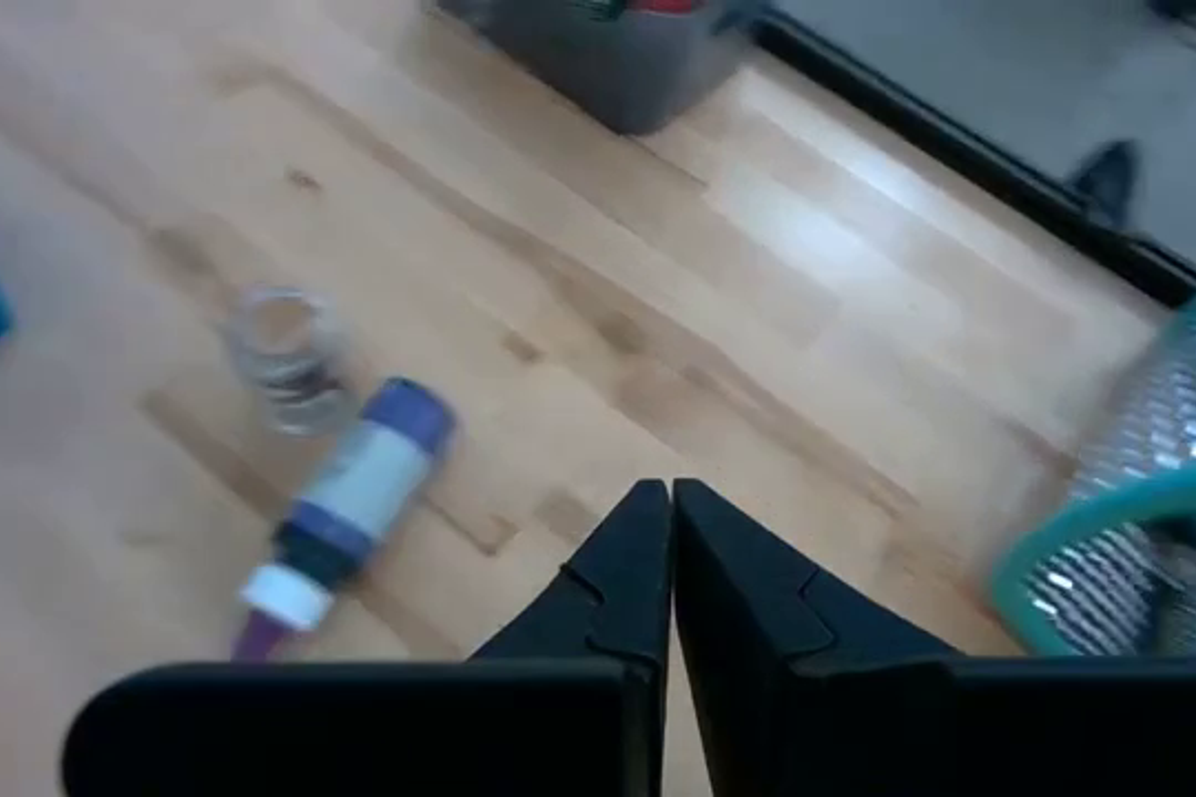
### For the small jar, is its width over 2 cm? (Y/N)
Y

